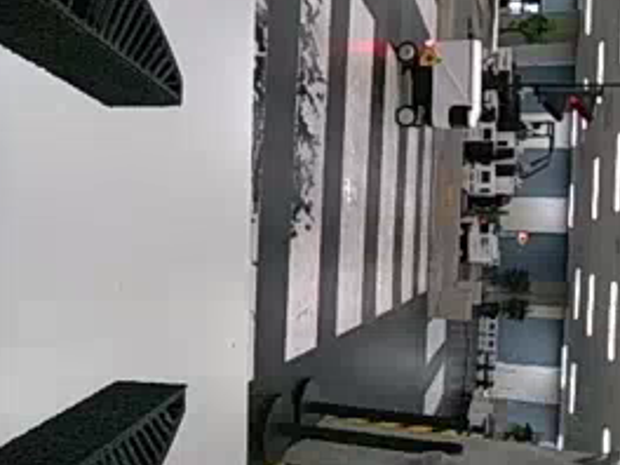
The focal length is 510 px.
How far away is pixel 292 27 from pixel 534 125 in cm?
993.4

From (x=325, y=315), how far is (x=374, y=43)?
207.6 cm

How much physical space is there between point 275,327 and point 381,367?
223.1 cm

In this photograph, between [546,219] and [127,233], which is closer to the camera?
[127,233]

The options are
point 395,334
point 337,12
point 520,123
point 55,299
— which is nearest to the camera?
point 55,299

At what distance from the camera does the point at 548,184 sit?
463.07 inches

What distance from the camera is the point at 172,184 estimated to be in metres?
0.510

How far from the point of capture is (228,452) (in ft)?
2.027

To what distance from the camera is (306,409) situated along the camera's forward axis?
271.3cm

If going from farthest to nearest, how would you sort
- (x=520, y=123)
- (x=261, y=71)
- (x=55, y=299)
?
1. (x=520, y=123)
2. (x=261, y=71)
3. (x=55, y=299)

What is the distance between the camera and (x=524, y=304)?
40.232 ft

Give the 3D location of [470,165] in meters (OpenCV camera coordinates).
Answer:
(2.836, -1.180, 8.724)

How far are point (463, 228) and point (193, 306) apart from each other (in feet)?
28.686

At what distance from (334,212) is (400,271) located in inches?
77.63

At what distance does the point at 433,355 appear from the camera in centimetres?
710.8

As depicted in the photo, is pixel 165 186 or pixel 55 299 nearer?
pixel 55 299

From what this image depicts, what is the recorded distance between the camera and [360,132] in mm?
3533

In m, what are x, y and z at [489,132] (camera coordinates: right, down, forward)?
(3.169, -1.763, 8.698)

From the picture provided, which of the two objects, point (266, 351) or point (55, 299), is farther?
point (266, 351)

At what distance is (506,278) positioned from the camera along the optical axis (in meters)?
12.476

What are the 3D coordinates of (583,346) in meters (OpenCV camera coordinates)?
(5.782, 2.416, 10.097)

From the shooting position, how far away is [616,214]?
7.661 meters

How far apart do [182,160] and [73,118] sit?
5.01 inches
